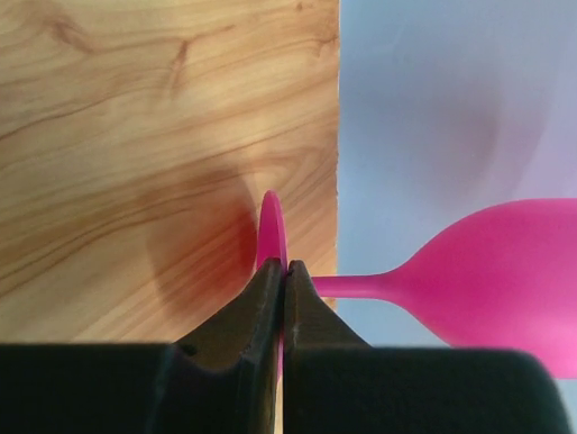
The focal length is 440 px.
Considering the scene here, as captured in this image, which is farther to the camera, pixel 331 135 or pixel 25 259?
pixel 331 135

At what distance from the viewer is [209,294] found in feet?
0.622

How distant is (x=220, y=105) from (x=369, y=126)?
0.164 meters

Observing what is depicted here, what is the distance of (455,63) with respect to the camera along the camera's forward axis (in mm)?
254

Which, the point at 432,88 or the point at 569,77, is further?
the point at 432,88

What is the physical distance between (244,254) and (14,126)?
0.111m

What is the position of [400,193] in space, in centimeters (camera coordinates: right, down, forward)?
(8.1, -1.7, 31.4)

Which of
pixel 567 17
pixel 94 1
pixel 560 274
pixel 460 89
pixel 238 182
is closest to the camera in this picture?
pixel 94 1

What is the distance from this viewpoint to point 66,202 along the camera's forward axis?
12.6 centimetres

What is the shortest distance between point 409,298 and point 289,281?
0.067 m

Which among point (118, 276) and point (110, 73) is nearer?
point (110, 73)

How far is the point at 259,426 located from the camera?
68mm

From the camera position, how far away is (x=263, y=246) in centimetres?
18.3

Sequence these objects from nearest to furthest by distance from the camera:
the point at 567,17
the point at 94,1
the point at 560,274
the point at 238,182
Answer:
1. the point at 94,1
2. the point at 560,274
3. the point at 238,182
4. the point at 567,17

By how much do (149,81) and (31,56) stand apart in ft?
0.116

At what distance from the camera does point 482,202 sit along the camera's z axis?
0.918ft

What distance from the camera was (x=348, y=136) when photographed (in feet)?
1.049

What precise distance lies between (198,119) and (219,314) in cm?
8.6

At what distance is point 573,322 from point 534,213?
41 mm

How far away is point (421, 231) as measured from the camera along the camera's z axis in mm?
316

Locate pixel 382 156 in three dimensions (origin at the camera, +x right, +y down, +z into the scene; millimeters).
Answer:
(67, -43, 310)

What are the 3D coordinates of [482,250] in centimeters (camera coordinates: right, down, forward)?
(7.0, 1.2, 15.6)

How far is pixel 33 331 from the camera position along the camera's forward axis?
0.129 metres
